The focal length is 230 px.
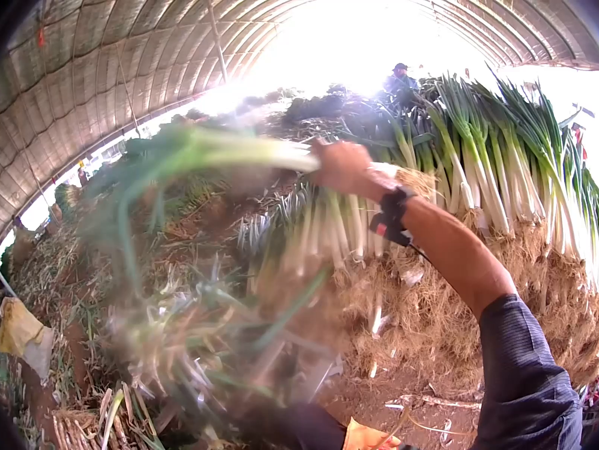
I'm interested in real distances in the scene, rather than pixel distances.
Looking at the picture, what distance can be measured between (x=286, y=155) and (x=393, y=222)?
8.09 inches

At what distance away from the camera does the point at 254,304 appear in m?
0.962

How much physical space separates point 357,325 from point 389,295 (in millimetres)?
159

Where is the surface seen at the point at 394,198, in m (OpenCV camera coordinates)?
(0.128, -0.037, 0.292)

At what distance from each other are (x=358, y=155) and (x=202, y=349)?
2.178 ft

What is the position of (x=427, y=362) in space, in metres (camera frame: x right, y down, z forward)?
(0.467, 0.497, 0.633)

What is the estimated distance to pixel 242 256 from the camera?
1.311 metres

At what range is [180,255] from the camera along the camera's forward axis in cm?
144.3

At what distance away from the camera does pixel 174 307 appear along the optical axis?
32.75 inches

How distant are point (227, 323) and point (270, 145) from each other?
575 mm

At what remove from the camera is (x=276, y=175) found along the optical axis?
1.945m

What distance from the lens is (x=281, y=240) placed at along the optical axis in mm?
1116

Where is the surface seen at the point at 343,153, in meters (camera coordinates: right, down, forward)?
(0.068, -0.110, 0.340)

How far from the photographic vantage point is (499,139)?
0.518 metres

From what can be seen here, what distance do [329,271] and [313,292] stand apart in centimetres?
9.4

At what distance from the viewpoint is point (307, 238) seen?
2.869ft

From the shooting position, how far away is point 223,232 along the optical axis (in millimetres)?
1548
